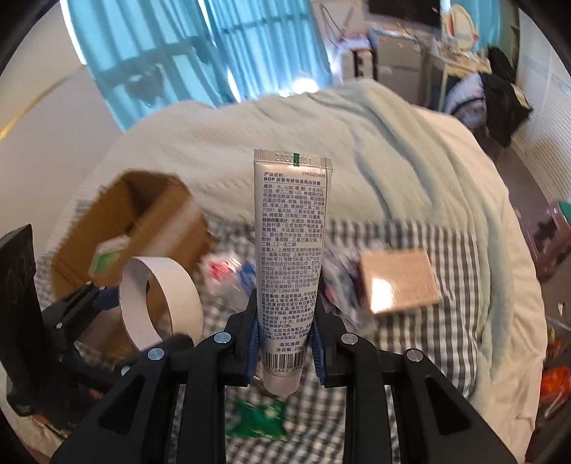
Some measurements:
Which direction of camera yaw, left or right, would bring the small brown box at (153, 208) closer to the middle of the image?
left
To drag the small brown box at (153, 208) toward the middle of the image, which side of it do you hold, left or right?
right
